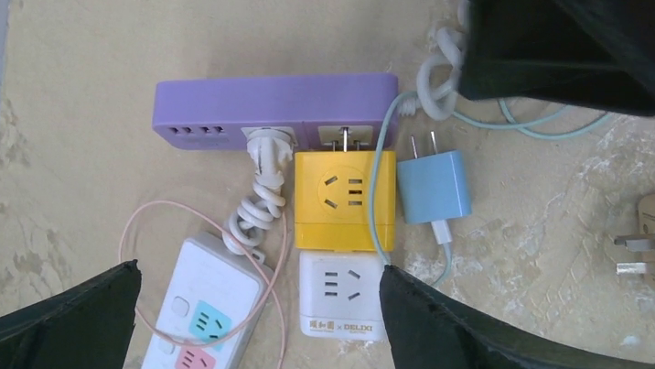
(1) If the gripper were lined up over the yellow cube adapter but meant to reach the purple power strip, which way should it shift in the image, left or right?
Solution: Left
(2) Wedging a spacer between the yellow cube adapter and the purple power strip, should it be placed just right or left of the purple power strip in the image?
Solution: Right
